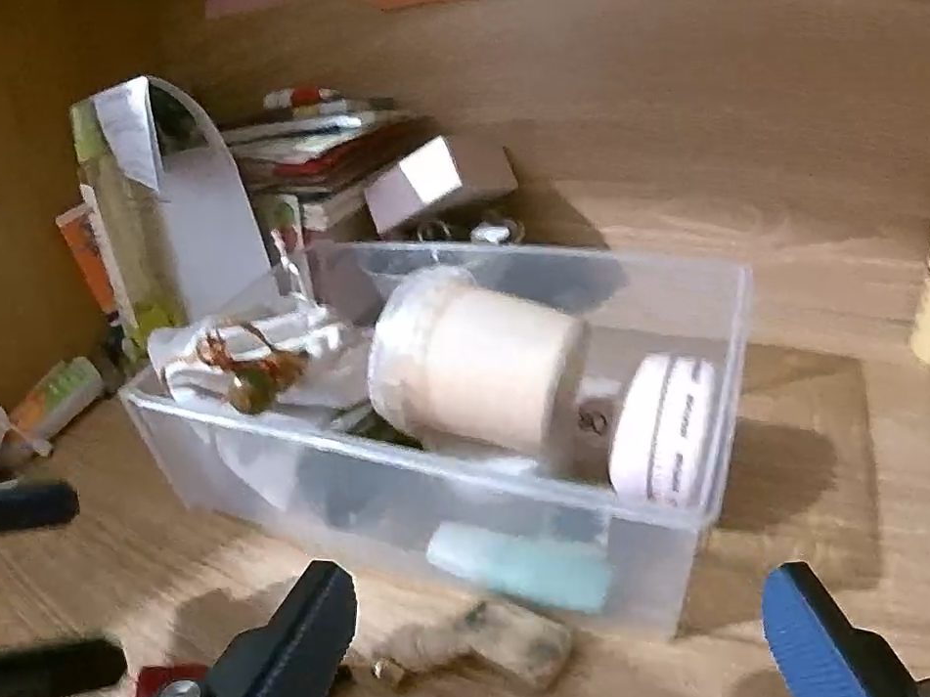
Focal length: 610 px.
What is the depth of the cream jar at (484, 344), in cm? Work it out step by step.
Real size ~ 5.8 cm
Opposite edges: (463, 444), (497, 290)
Size in pixels = sqrt((497 - 463)**2 + (444 - 290)**2) = 158 px
Depth = focal length * real size / size in pixels = 610 * 5.8 / 158 = 22.4 cm
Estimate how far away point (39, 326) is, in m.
0.35
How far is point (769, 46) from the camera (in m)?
0.28
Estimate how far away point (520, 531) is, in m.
0.18
